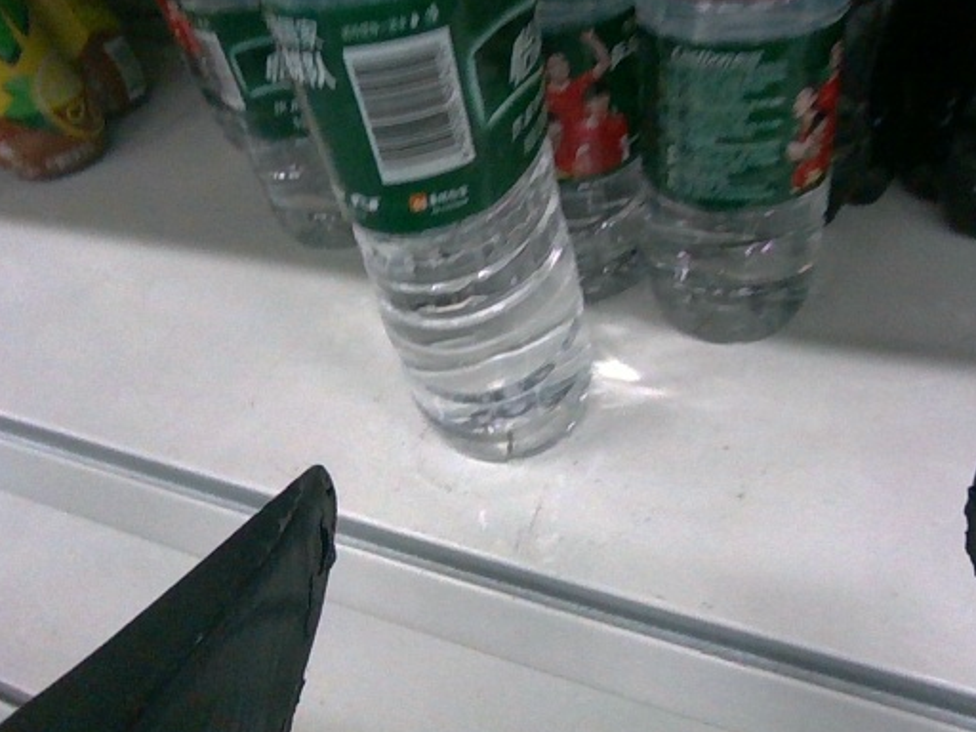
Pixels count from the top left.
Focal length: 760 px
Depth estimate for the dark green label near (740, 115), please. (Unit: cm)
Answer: Approximately 21.3 cm.
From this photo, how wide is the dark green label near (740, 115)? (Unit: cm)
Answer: Approximately 5.6 cm.
